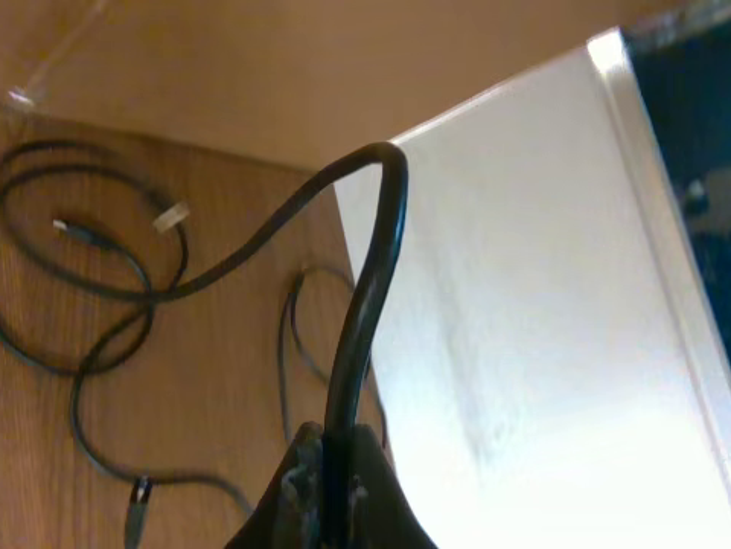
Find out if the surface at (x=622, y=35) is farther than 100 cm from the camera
No
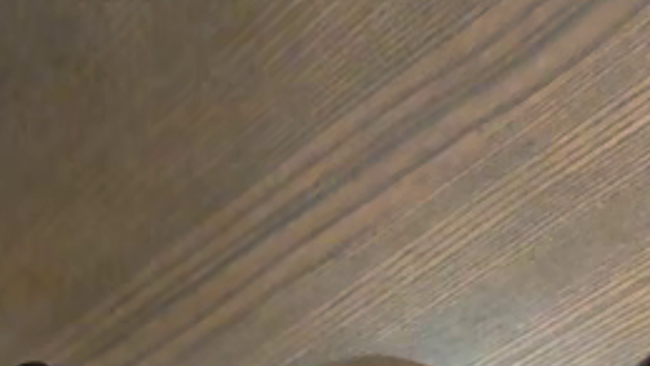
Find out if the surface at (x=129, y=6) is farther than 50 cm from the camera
No
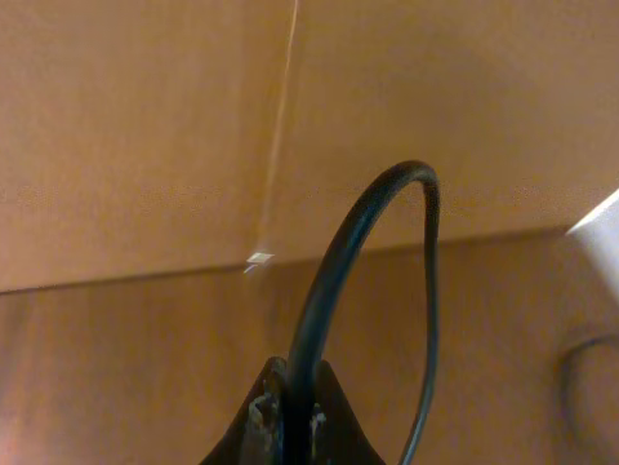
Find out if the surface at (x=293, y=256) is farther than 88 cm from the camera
No
